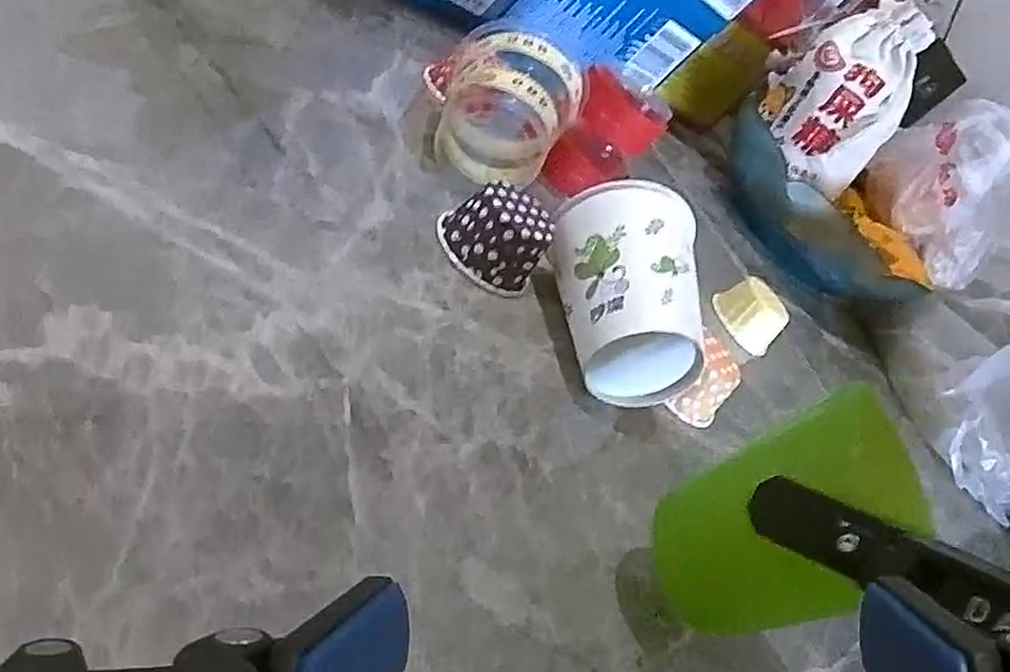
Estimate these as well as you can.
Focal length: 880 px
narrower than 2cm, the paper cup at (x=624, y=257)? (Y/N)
N
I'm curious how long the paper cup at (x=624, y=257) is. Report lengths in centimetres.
I'd say 10.0cm.
